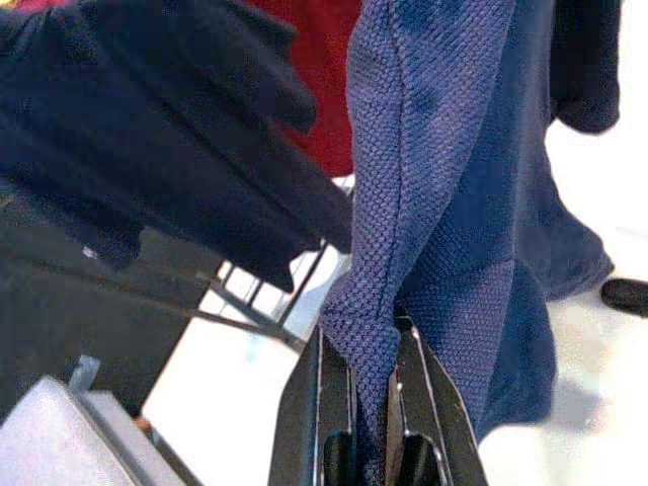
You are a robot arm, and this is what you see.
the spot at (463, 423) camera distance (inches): 2.7
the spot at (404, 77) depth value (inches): 3.4
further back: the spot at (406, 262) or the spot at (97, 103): spot at (97, 103)
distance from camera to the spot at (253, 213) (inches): 23.3
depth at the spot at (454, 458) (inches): 2.5
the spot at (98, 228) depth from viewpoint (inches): 20.8
